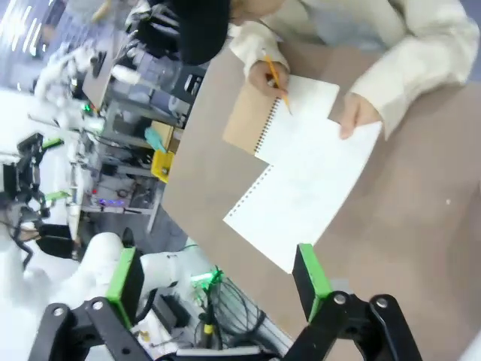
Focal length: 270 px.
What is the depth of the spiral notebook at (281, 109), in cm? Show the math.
True size ≈ 20.6 cm
Edge pixels: (261, 159), (295, 76)
Size in pixels = √((295 - 261)² + (159 - 76)²) = 90 px
Depth = focal length · true size / size in pixels = 270 · 20.6 / 90 = 61.8 cm
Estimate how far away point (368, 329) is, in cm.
8.4
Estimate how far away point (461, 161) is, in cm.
32.7
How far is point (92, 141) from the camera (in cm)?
204.8
